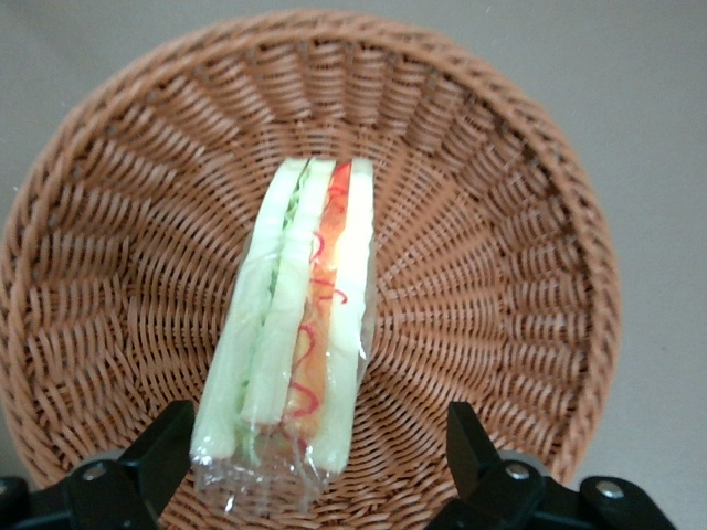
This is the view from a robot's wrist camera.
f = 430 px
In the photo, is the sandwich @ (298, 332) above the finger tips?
Yes.
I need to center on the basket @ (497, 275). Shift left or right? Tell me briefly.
The basket @ (497, 275)? right.
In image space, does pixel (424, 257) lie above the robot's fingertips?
Yes.
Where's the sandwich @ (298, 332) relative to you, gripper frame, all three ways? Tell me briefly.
About 0.8 cm to the left, 3.3 cm up and 1.0 cm back.
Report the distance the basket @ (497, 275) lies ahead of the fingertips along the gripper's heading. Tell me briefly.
About 9.4 cm, forward only.
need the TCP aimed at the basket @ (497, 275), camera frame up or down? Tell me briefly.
Go up to aim at the basket @ (497, 275).
